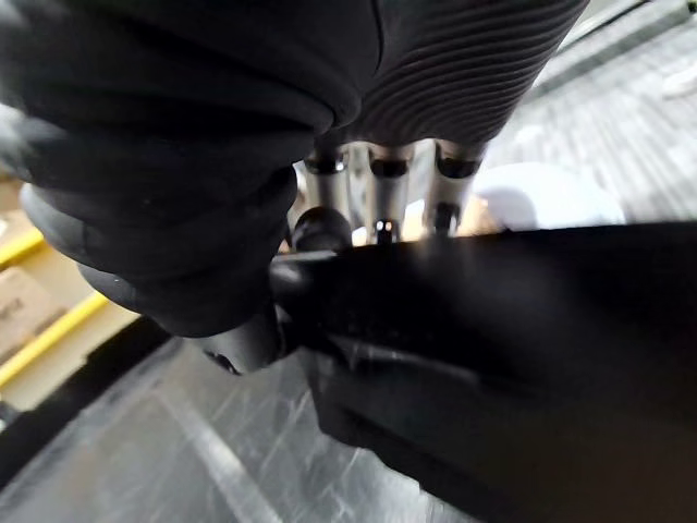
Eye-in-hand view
Query: I want the one farther from the camera, the spot at (x=344, y=375) or the spot at (x=508, y=425). Reply in plain English.
Result: The spot at (x=344, y=375).
Query: From the camera, how far is the spot at (x=389, y=252)? No need to be exact. Reply in plain English.
Result: I'd estimate 3 inches.
Query: How far is the spot at (x=510, y=501) from me, looking through this camera? No need to be exact. Reply in plain English.
Result: That's 3 inches.
Query: Let me check the distance from the spot at (x=475, y=276) to the spot at (x=389, y=252). No need to be exact. Reply in plain English.
Result: roughly 1 inch
Query: How much distance separates the camera from the spot at (x=443, y=271)? No need to be exact. Reply in plain English.
Result: The depth is 3 inches.
Query: Work out how far the spot at (x=472, y=83) is from the camera's viewpoint. No need to be exact. Reply in plain English.
Result: About 3 inches.
Query: depth of the spot at (x=475, y=276)
No need to be exact. Reply in plain English.
Result: I'd say 3 inches.
